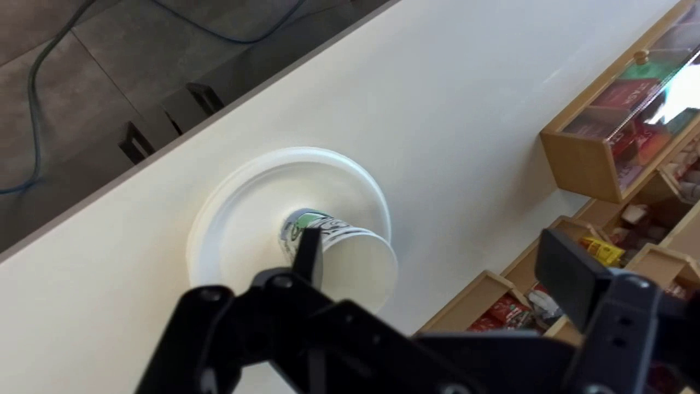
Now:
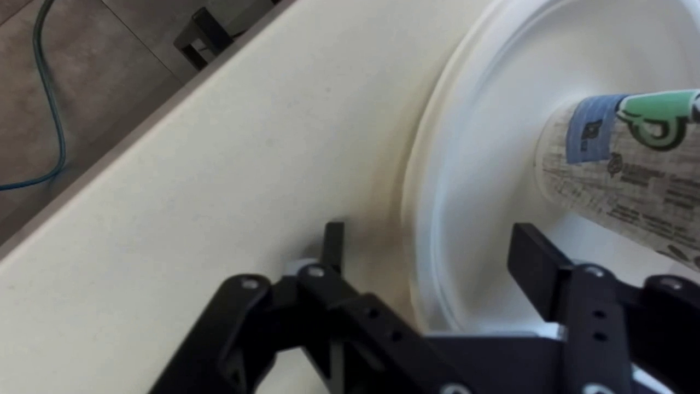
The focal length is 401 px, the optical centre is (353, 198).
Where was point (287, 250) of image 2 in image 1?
[136, 264]
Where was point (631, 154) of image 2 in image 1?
[290, 240]
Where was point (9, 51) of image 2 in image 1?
[6, 84]
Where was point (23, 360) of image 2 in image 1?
[12, 295]
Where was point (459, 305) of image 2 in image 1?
hidden
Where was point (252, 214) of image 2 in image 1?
[120, 247]
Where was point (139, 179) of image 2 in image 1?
[71, 230]
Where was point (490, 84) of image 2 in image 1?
[244, 201]
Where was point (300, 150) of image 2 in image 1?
[145, 223]
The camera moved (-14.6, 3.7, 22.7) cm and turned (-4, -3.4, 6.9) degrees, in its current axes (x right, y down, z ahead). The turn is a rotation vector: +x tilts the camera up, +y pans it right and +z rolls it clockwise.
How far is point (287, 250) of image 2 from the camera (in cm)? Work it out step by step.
Match in image 1: (136, 264)
Lens distortion: small
Corrected for the turn = (136, 264) rotated by (4, 3.4, -6.9) degrees = (175, 257)
Parallax in x = 175 − 287 = -112 px
Pixels from centre = 175 − 353 = -178 px
Depth = (focal length × move right − pixels from centre × move ahead) / parallax = (401 × (-14.6) − (-178) × 22.7) / (-112) = (-5854.6 − (-4040.6)) / (-112) = -1814 / (-112) = 16.2 cm
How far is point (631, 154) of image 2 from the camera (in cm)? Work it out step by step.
Match in image 1: (290, 240)
Lens distortion: small
Corrected for the turn = (290, 240) rotated by (4, 3.4, -6.9) degrees = (318, 217)
Parallax in x = 318 − 631 = -313 px
Pixels from centre = 318 − 353 = -35 px
Depth = (focal length × move right − pixels from centre × move ahead) / parallax = (401 × (-14.6) − (-35) × 22.7) / (-313) = (-5854.6 − (-794.5)) / (-313) = -5060.1 / (-313) = 16.2 cm
